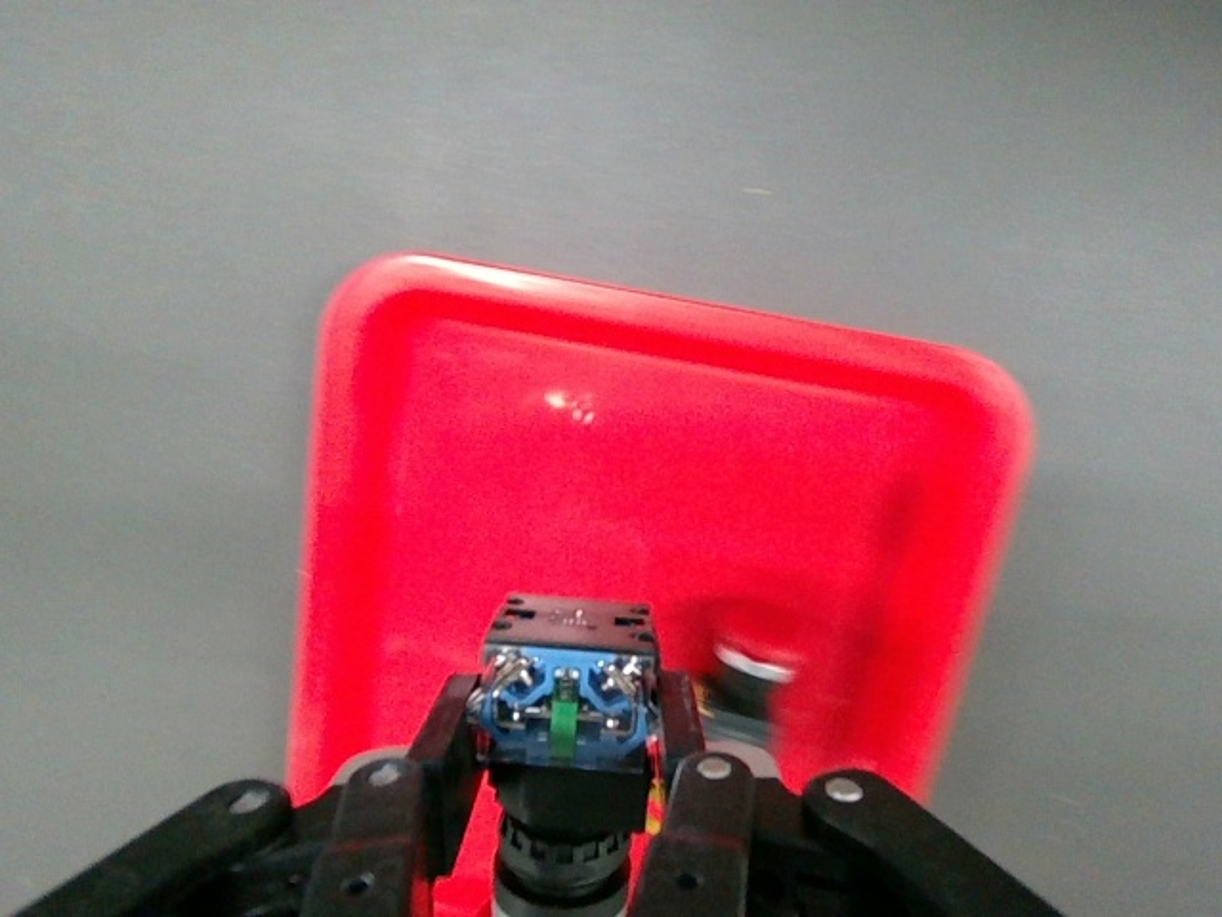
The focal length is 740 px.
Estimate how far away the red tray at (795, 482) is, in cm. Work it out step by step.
Actual size ~ 26.8 cm
Opposite edges: (309, 523), (992, 579)
Apparent size = sqrt((992 - 309)**2 + (579 - 523)**2) = 685 px
Depth = focal length * actual size / apparent size = 740 * 26.8 / 685 = 29.0 cm
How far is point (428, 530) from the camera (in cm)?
31.8
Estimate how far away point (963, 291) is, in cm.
28.6
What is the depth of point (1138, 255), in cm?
28.0
